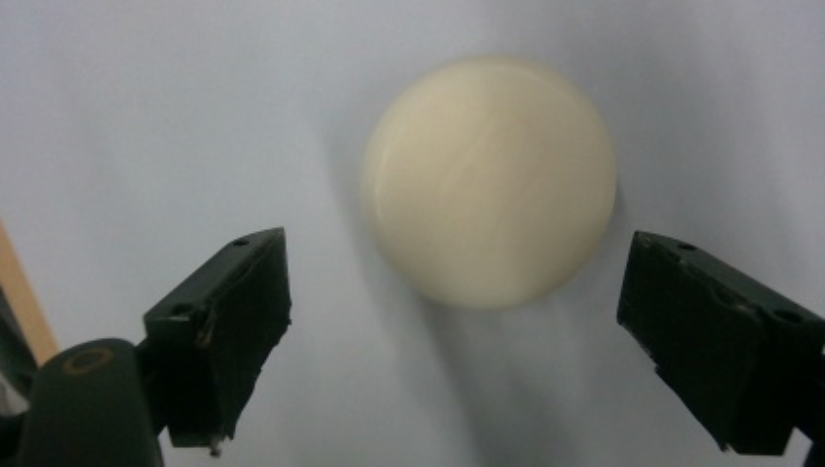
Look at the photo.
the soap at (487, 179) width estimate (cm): 6
